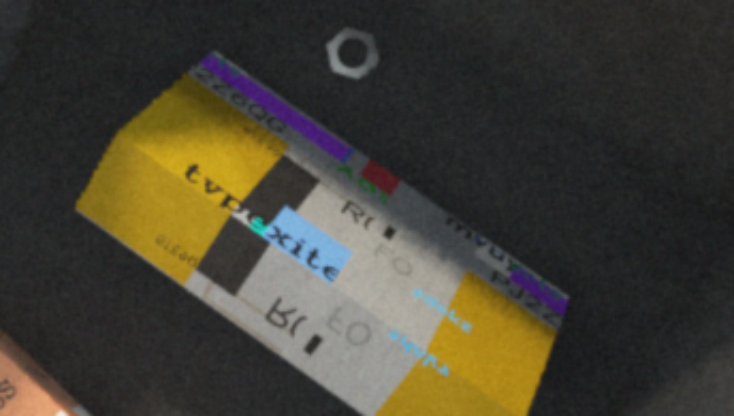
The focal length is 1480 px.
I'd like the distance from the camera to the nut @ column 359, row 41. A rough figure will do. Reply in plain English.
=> Estimated at 61 centimetres.
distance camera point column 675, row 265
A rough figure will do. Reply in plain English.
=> Around 62 centimetres.
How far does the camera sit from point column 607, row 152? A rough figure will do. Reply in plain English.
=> 62 centimetres, roughly.
